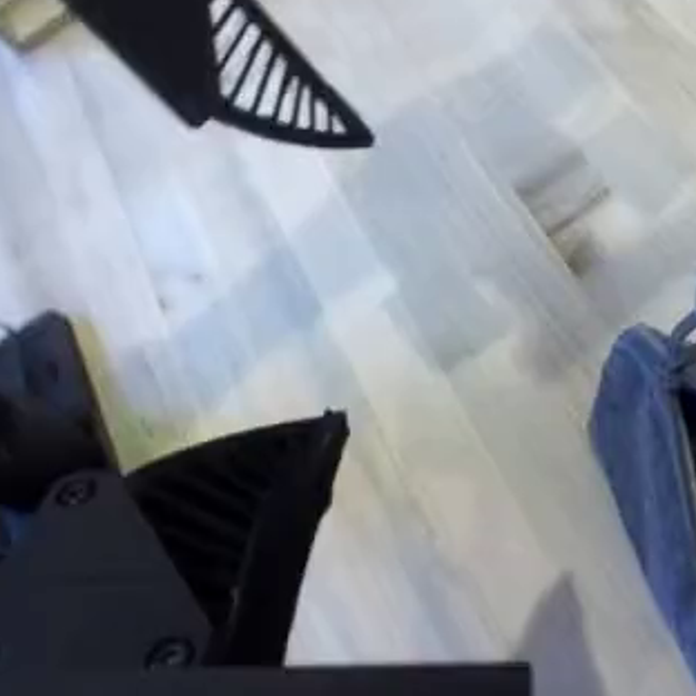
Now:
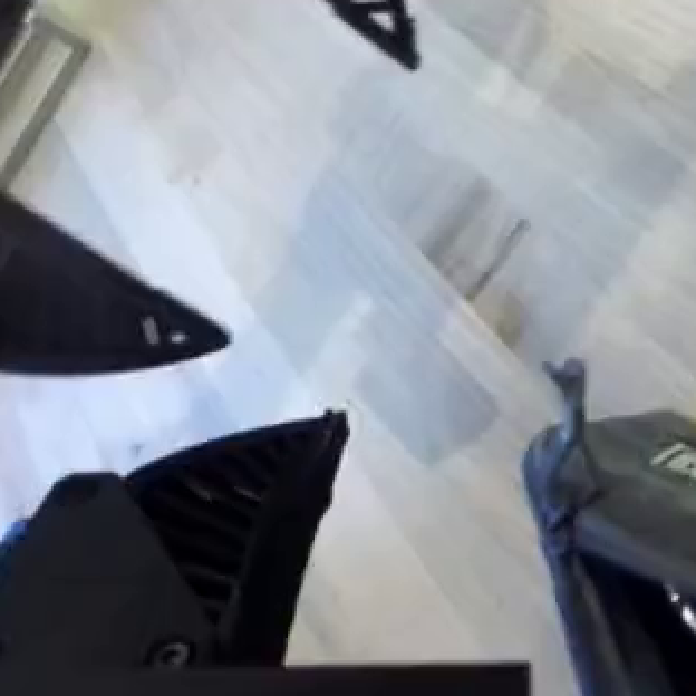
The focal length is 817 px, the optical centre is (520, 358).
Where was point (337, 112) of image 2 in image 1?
[458, 61]
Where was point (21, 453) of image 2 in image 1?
[57, 258]
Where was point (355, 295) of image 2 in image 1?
[446, 205]
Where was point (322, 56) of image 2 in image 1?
[452, 13]
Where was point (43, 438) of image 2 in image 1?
[86, 249]
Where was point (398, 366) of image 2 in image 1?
[476, 269]
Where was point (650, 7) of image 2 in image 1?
out of view
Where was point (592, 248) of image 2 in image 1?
[658, 223]
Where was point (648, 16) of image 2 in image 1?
out of view
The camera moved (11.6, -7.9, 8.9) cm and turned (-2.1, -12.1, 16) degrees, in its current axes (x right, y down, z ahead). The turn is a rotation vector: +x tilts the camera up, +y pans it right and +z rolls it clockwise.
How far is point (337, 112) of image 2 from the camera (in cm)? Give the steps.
Match in image 1: (458, 61)
Lens distortion: small
With the camera's turn undone = (458, 61) rotated by (2.1, 12.1, -16) degrees = (544, 33)
Shift in x = 544 - 337 = 207 px
Pixels from centre = 544 - 520 = 24 px
Depth = (focal length * move right - pixels from centre * move ahead) / shift = (817 * 11.6 - 24 * 8.9) / 207 = (9477.2 - 213.6) / 207 = 9263.6 / 207 = 44.8 cm
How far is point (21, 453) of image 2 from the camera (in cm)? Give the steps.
Match in image 1: (57, 258)
Lens distortion: small
With the camera's turn undone = (57, 258) rotated by (2.1, 12.1, -16) degrees = (248, 336)
Shift in x = 248 - 21 = 227 px
Pixels from centre = 248 - 520 = -272 px
Depth = (focal length * move right - pixels from centre * move ahead) / shift = (817 * 11.6 - (-272) * 8.9) / 227 = (9477.2 - (-2420.8)) / 227 = 11898 / 227 = 52.4 cm
